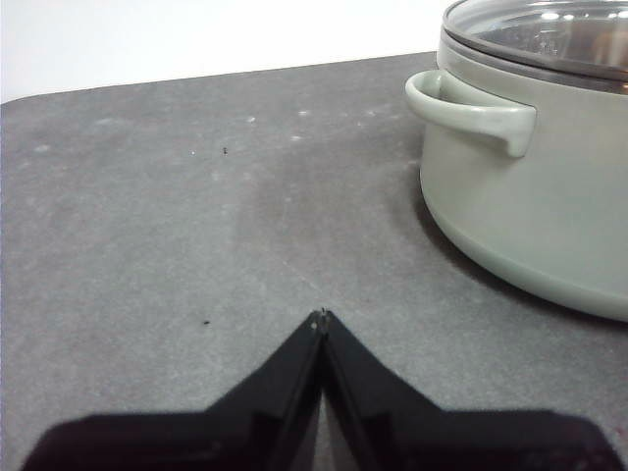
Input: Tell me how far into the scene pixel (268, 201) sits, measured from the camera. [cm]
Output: Roughly 38.0 centimetres from the viewpoint.
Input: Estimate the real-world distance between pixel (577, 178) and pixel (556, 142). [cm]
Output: About 1.8 centimetres.
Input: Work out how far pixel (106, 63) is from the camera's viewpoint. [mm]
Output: It's 657 millimetres away.
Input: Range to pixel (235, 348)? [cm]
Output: That's 25.1 centimetres.
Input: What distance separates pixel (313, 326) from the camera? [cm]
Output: It's about 11.7 centimetres away.
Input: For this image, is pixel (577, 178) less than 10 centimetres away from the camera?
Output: Nope
